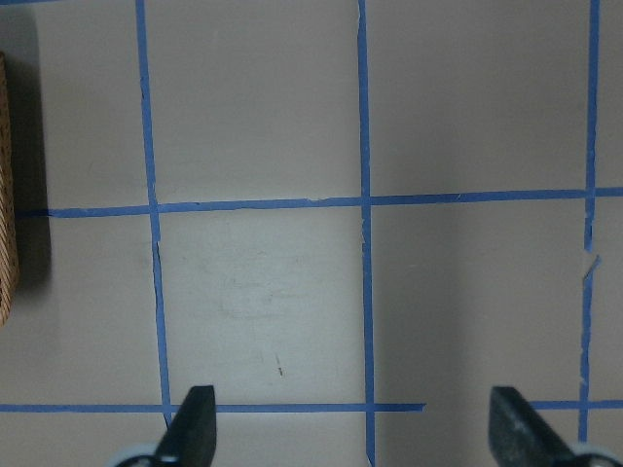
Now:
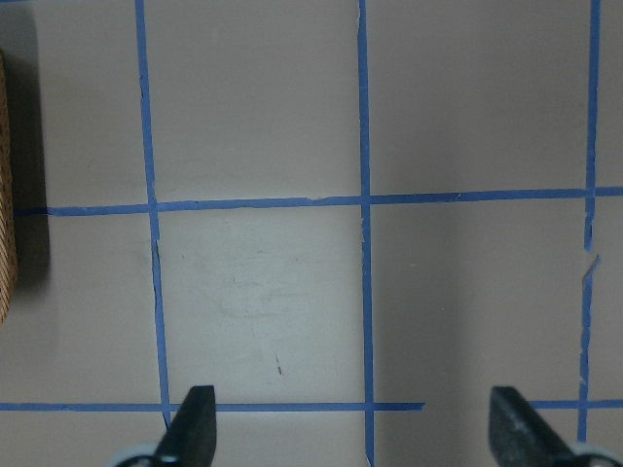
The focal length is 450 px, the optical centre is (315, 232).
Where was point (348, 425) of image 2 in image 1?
[348, 426]
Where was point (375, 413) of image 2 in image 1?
[375, 413]
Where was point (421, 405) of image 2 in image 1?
[422, 405]
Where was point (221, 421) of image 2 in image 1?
[221, 422]
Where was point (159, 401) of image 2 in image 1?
[159, 402]
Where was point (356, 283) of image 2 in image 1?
[357, 284]
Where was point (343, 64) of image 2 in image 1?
[343, 66]
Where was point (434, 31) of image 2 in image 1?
[434, 33]
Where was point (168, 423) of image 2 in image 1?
[169, 424]
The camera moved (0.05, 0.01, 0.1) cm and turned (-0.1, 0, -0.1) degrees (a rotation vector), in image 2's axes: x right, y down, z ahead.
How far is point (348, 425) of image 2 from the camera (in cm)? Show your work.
Same point in image 1: (348, 426)
Lens distortion: small
Without the rotation = (348, 426) rotated by (0.1, 0, 0.1) degrees = (348, 425)
Parallax in x = 348 - 348 = 0 px, too small to triangulate
Depth ≈ 52.3 cm
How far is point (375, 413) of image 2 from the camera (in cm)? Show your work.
Same point in image 1: (375, 413)
Lens distortion: small
Without the rotation = (375, 413) rotated by (0.1, 0, 0.1) degrees = (375, 412)
Parallax in y = 412 - 413 = -1 px, too small to triangulate
Depth ≈ 51.9 cm
